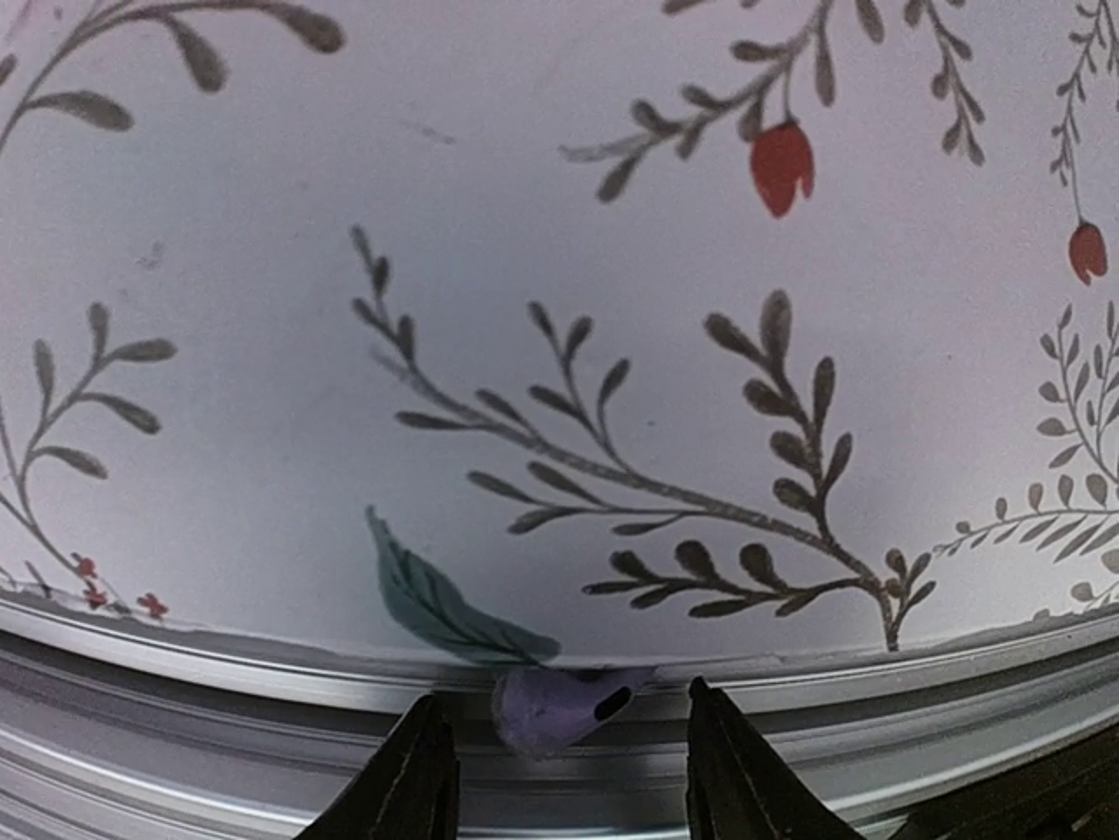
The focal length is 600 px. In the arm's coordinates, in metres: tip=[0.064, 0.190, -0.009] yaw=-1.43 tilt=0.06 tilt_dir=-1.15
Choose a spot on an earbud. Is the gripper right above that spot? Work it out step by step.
Earbud: pixel (556, 707)
Spot straight below the gripper: (569, 721)
Gap right in the picture ≈ -0.002 m
Gap up in the picture ≈ 0.012 m
Picture right, in the arm's axes = (cos(yaw), sin(yaw)) = (cos(-1.43), sin(-1.43)) = (0.140, -0.990)
Picture up, in the arm's axes = (-sin(yaw), cos(yaw)) = (0.990, 0.140)
Move = gap right × picture right + gap up × picture up = -0.002 × (0.140, -0.990) + 0.012 × (0.990, 0.140) = (0.012, 0.004) m
New position = tip + move = (0.064, 0.190) + (0.012, 0.004) = (0.076, 0.194) m
Length of the move = √(0.012² + 0.004²) = 0.013 m
Lined up (within 0.02 m)? 0.013 < 0.02, so yes
